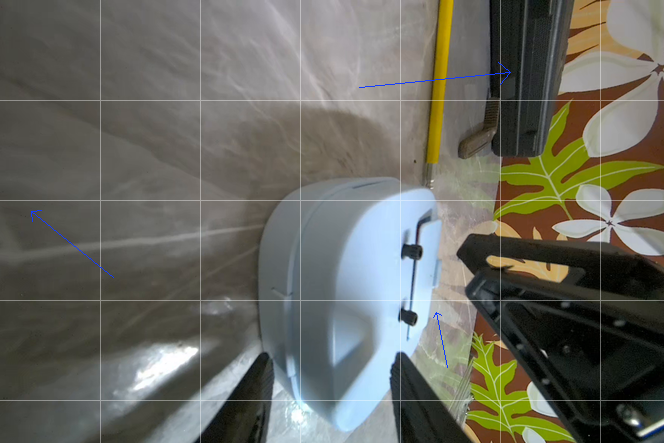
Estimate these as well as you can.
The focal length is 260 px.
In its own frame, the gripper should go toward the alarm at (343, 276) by 0.4 cm right and 4.0 cm up.
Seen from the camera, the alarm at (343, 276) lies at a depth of 7.8 cm.
